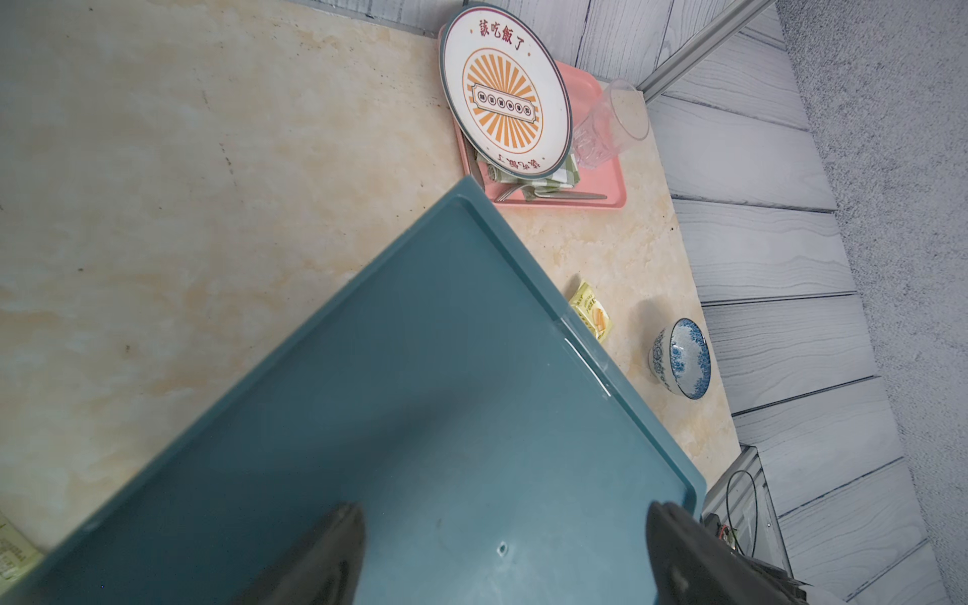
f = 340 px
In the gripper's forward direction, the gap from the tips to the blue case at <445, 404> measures 2.8 cm.
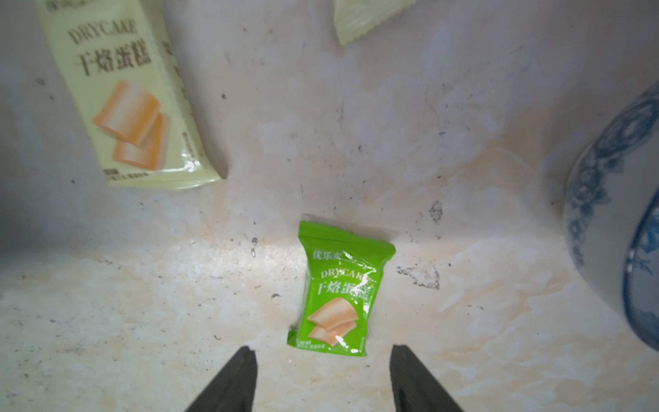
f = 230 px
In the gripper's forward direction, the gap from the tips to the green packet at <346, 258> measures 3.9 cm.
